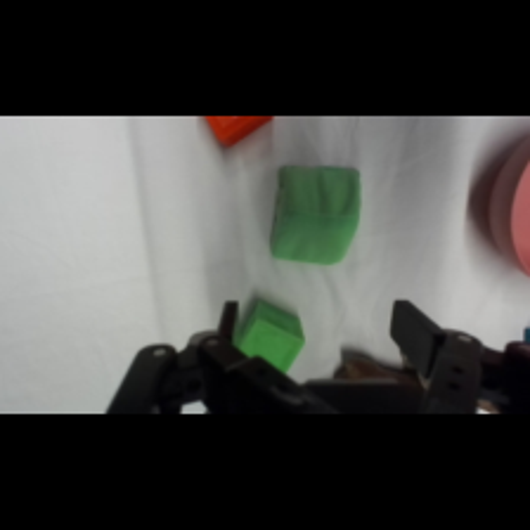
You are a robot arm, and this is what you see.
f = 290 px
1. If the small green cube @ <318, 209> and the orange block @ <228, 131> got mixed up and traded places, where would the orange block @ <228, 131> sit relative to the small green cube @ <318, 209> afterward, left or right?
Right
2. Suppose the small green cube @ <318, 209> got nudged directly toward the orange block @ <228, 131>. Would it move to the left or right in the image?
Left
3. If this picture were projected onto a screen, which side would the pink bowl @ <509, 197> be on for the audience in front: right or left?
Right
